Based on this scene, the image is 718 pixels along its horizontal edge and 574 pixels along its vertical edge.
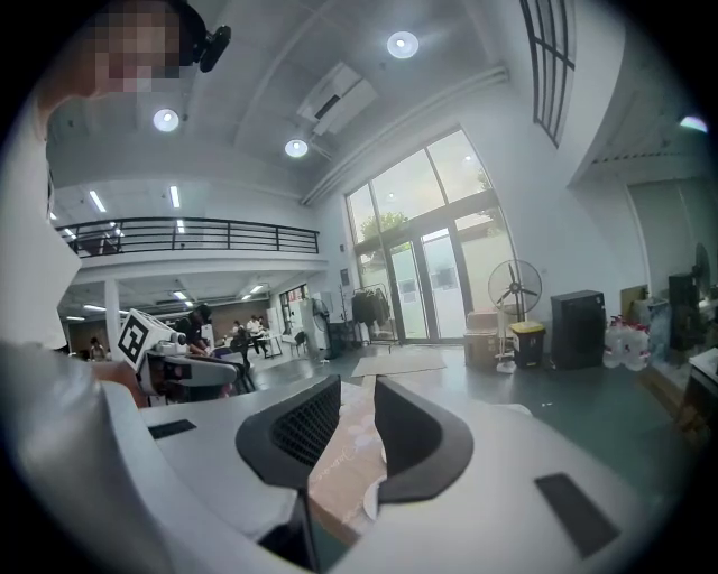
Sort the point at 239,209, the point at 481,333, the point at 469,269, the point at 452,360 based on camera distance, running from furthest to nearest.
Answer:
1. the point at 239,209
2. the point at 469,269
3. the point at 452,360
4. the point at 481,333

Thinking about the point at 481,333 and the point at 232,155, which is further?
the point at 232,155

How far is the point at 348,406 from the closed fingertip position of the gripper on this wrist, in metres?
0.813

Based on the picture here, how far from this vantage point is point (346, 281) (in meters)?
4.355

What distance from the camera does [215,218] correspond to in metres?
2.818

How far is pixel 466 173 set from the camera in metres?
2.567

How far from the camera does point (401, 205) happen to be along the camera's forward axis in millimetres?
3575

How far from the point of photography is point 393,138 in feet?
10.533

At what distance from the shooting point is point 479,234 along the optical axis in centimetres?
259.9

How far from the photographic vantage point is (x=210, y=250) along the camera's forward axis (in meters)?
2.463

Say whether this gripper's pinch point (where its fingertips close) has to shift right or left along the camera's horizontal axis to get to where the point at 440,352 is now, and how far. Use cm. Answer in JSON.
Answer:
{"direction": "right", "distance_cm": 153.3}

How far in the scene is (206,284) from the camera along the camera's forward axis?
3.343 metres

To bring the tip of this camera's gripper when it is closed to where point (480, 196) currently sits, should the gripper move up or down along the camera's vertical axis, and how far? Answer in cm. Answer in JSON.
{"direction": "up", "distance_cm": 174.8}

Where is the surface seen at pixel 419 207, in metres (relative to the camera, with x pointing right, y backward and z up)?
(1.276, -3.314, 1.748)

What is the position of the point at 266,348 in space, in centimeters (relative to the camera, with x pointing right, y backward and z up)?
(-315.2, -500.9, -201.6)

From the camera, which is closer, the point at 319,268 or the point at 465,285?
the point at 465,285

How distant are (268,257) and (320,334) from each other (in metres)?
2.399

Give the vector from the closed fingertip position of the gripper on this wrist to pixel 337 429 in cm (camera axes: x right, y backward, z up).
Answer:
(-8.7, -44.7, -52.2)

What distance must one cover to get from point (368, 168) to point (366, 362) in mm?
4528

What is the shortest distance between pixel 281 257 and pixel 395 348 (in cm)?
341.0

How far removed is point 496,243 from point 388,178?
2.892 meters

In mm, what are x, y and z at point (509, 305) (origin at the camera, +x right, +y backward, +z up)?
(2347, -2098, -271)

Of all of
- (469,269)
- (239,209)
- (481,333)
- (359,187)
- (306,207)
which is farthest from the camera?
(306,207)

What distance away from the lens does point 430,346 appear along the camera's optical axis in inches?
128.93

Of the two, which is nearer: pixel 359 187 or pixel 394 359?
pixel 394 359

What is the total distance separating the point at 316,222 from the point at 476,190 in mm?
4367

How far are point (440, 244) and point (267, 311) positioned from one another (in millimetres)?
6391
